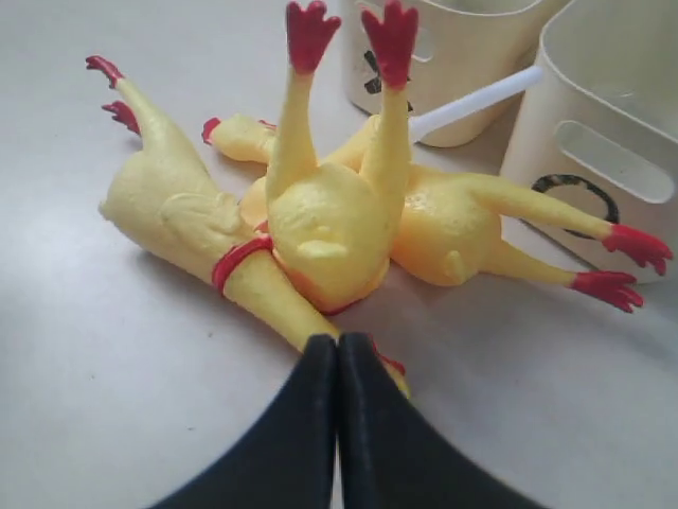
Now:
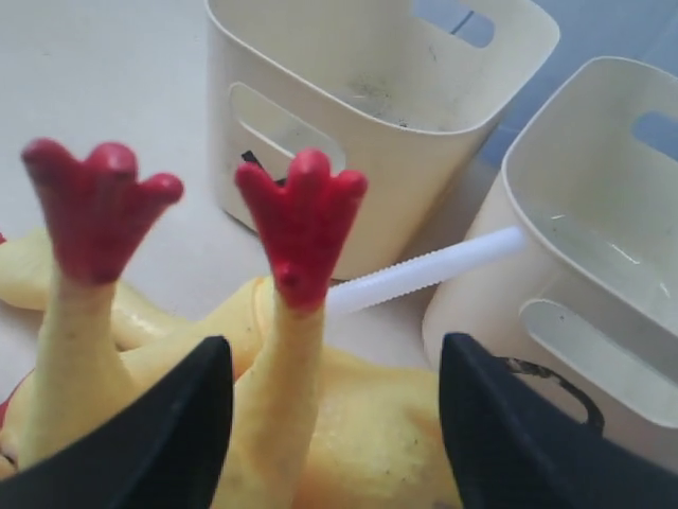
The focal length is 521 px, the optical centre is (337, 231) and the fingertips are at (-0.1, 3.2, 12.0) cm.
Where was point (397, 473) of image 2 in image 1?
[461, 222]
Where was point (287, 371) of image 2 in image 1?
[389, 130]
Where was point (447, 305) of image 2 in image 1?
[511, 155]
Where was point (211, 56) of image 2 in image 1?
out of view
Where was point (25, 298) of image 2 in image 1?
[241, 151]
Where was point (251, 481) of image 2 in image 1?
[374, 195]
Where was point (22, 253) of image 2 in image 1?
[234, 124]
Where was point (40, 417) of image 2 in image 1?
[280, 152]
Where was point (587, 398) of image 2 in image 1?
[606, 195]
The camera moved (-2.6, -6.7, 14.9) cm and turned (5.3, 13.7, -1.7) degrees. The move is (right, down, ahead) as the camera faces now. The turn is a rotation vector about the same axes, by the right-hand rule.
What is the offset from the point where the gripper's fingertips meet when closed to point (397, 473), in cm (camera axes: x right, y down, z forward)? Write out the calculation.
In image 1: (461, 222)
Lens distortion: small
With the camera's turn undone = (461, 222) rotated by (-5.3, -13.7, 1.7) degrees = (334, 272)
Shift in y = 272 − 473 = -201 px
Pixels from centre = 272 − 231 = 41 px
Depth = (focal length × move down − pixels from centre × move ahead) ÷ shift = (521 × (-6.7) − 41 × 14.9) ÷ (-201) = (-3490.7 − 610.9) ÷ (-201) = -4101.6 ÷ (-201) = 20.4 cm
Right of the camera = (x − centre x) × depth ÷ focal length = (397 − 337) × 20.4 ÷ 521 = 2.3 cm
Down from the camera = (y − centre y) × depth ÷ focal length = (473 − 231) × 20.4 ÷ 521 = 9.5 cm
From the fingertips = (right, down, depth) − fingertips = (2.3, 9.5, 20.4) − (-0.1, 3.2, 12.0) = (2.4, 6.3, 8.4) cm
Between the fingers? no
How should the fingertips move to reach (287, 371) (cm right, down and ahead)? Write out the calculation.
In image 1: (389, 130)
Lens distortion: small
With the camera's turn undone = (389, 130) rotated by (-5.3, -13.7, 1.7) degrees = (266, 179)
Shift in y = 179 − 371 = -192 px
Pixels from centre = 179 − 231 = -52 px
Depth = (focal length × move down − pixels from centre × move ahead) ÷ shift = (521 × (-6.7) − (-52) × 14.9) ÷ (-192) = (-3490.7 − (-774.8)) ÷ (-192) = -2715.9 ÷ (-192) = 14.1 cm
Right of the camera = (x − centre x) × depth ÷ focal length = (287 − 337) × 14.1 ÷ 521 = -1.4 cm
Down from the camera = (y − centre y) × depth ÷ focal length = (371 − 231) × 14.1 ÷ 521 = 3.8 cm
From the fingertips = (right, down, depth) − fingertips = (-1.4, 3.8, 14.1) − (-0.1, 3.2, 12.0) = (-1.3, 0.6, 2.1) cm
Between the fingers? no
